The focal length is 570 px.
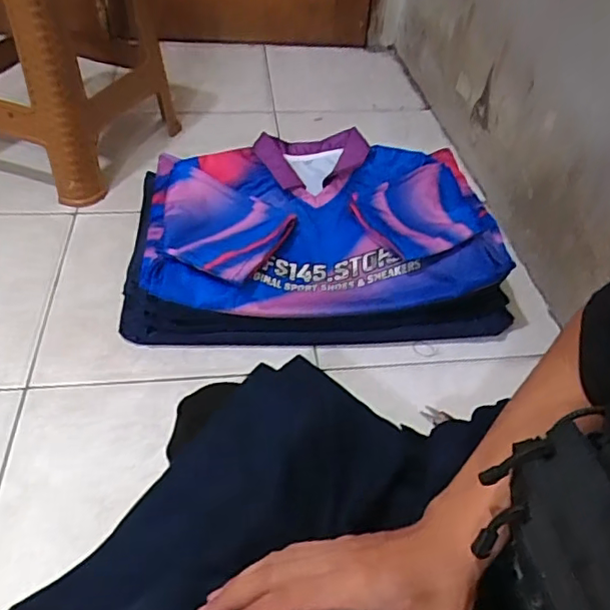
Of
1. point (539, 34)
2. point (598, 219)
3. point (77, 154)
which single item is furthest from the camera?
point (77, 154)

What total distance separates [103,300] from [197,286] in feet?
0.66

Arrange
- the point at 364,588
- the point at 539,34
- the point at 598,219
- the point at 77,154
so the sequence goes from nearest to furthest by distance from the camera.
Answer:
the point at 364,588
the point at 598,219
the point at 539,34
the point at 77,154

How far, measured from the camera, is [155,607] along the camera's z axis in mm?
394

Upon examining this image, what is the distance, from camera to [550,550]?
1.071 ft

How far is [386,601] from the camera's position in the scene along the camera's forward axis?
1.126ft

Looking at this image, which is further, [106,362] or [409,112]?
[409,112]

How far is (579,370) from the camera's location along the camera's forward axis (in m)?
0.45

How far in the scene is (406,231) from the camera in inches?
33.11

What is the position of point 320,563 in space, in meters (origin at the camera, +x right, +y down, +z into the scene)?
(0.010, 0.166, 0.368)

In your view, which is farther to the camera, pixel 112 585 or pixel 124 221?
pixel 124 221

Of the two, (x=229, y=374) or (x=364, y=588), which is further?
(x=229, y=374)

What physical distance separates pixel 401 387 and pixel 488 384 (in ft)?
0.40

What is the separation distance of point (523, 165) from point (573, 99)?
0.18m

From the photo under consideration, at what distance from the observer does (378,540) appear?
0.38 m

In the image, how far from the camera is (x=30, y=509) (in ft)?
2.10

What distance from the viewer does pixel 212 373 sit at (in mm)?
796

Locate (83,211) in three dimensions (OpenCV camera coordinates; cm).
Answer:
(-39.7, -16.7, 102.0)

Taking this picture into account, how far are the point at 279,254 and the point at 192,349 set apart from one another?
19.1 cm

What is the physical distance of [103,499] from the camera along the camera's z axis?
0.66 m

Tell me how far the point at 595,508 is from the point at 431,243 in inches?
21.44

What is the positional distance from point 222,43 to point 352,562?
149.9 centimetres

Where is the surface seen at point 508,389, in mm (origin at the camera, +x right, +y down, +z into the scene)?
(281, 116, 790)
